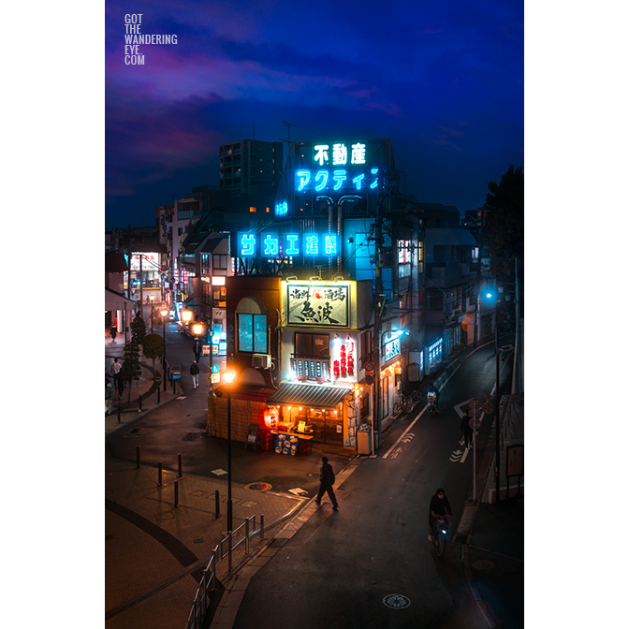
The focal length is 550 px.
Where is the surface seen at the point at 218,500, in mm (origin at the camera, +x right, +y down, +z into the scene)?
(-3031, 5870, 17266)

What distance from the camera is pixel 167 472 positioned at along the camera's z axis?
21922mm

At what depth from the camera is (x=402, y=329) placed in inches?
1262

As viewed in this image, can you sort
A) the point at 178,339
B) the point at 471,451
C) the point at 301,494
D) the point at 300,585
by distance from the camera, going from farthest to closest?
the point at 178,339
the point at 471,451
the point at 301,494
the point at 300,585

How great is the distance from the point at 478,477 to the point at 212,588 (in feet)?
37.7

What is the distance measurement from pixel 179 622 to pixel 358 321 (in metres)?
14.9

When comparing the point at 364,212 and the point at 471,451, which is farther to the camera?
the point at 364,212

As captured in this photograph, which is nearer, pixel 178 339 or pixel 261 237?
pixel 261 237

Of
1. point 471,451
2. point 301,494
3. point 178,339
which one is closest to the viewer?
point 301,494

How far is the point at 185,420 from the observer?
2961 cm

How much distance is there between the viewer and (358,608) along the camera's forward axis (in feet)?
38.1

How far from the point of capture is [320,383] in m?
24.9

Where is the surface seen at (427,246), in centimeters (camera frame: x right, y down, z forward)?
(889, -535, 4306)

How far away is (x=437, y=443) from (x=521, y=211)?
11.6 m

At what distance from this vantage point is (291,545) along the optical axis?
15.2 metres

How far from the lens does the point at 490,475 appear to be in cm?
2025

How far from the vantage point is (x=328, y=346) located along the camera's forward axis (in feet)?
81.5

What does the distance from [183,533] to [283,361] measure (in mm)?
10633

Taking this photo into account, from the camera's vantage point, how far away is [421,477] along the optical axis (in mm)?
20578

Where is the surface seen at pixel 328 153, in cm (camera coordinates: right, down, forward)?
(74, -874, 2975)

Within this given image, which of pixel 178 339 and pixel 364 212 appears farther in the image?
pixel 178 339

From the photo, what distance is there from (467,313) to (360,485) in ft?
119

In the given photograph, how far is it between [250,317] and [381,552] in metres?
14.7
